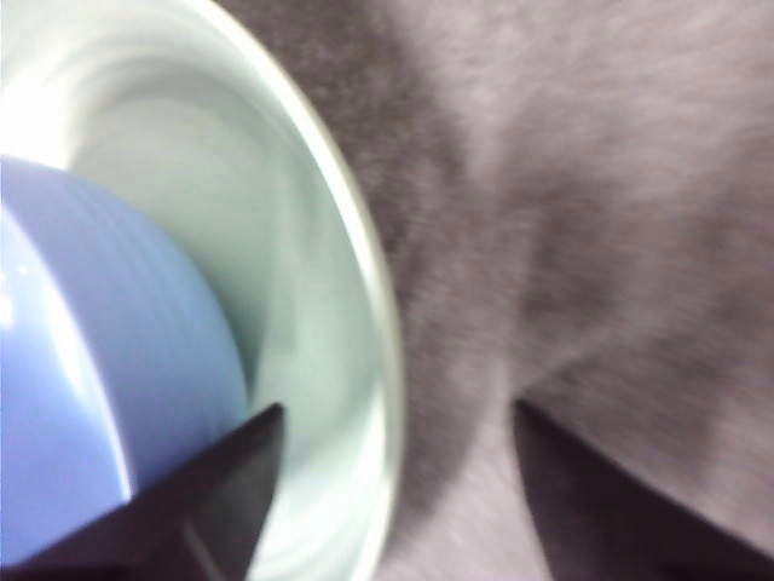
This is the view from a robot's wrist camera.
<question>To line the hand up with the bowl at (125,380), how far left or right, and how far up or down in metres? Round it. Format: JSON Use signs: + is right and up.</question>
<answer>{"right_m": -0.04, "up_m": 0.03}</answer>
